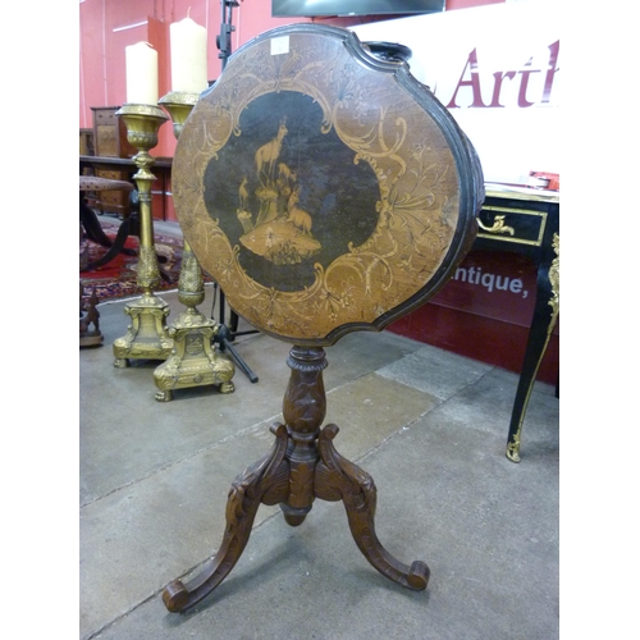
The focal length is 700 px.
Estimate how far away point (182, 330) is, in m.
1.851
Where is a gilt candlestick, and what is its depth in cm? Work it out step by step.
Location: (190, 321)
Opposite edges: (177, 91), (195, 385)
Size in the image = sqrt((195 - 177)^2 + (385 - 91)^2) = 295 px
Real size ≈ 78.2 cm
Distance = focal length * real size / size in the image = 700 * 78.2 / 295 = 185.6 cm
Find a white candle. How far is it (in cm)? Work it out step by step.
Location: (188, 56)
Opposite edges: (186, 18), (191, 92)
Size in the image = sqrt((191 - 186)^2 + (92 - 18)^2) = 74 px
Real size ≈ 17.5 cm
Distance = focal length * real size / size in the image = 700 * 17.5 / 74 = 165.5 cm
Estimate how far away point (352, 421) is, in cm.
178.0
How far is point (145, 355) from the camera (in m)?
2.027
